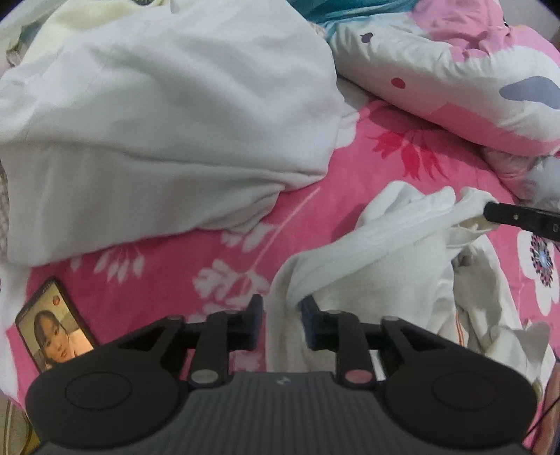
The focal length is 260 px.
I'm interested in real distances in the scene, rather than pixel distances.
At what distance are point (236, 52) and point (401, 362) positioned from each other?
244mm

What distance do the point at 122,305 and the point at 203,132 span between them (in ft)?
0.517

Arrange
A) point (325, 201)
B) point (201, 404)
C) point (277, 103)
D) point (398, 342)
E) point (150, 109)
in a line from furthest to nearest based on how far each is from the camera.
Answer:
point (325, 201)
point (277, 103)
point (150, 109)
point (398, 342)
point (201, 404)

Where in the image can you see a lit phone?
[53,326]

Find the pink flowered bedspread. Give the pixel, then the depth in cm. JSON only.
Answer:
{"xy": [315, 196], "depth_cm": 26.3}

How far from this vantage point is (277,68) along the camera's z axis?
0.203m

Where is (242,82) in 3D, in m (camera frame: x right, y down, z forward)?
(-0.031, -0.141, 0.192)

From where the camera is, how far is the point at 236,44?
17.8 cm

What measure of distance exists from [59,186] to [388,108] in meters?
0.440

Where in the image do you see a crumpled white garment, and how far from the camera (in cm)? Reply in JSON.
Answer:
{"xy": [385, 245], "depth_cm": 14.2}

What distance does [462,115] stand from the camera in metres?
0.264

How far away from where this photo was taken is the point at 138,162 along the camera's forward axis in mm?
174

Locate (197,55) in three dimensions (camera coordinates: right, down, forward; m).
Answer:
(-0.067, -0.160, 0.169)

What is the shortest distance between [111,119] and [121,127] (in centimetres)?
1.3

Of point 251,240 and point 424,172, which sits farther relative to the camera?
point 424,172

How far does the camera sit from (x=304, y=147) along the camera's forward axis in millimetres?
240

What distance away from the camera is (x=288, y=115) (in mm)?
222

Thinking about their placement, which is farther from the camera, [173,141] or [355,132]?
[355,132]

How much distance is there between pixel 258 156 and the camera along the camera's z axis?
21.7 cm

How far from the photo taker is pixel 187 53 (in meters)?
0.165
